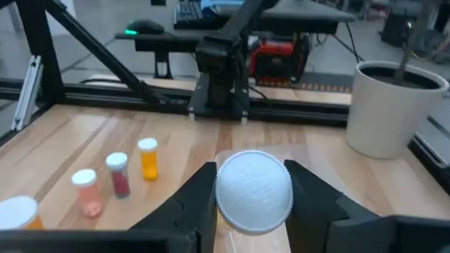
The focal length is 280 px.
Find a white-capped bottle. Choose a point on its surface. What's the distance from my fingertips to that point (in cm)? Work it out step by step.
Where the fingertips would meet: pixel (238, 170), depth ≈ 10.9 cm
White-capped bottle: pixel (255, 191), depth ≈ 8.4 cm
Ahead = object depth - fingertip depth = 8.4 - 10.9 = -2.5 cm
Right of the fingertips ≈ 0.3 cm
Down from the fingertips ≈ 0.2 cm
Total distance = √(ahead² + right² + down²) = √((-2.5)² + 0.3² + 0.2²) = 2.5 cm
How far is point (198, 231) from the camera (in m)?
0.066
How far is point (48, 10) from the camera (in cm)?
51.3
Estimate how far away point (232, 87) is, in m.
0.563
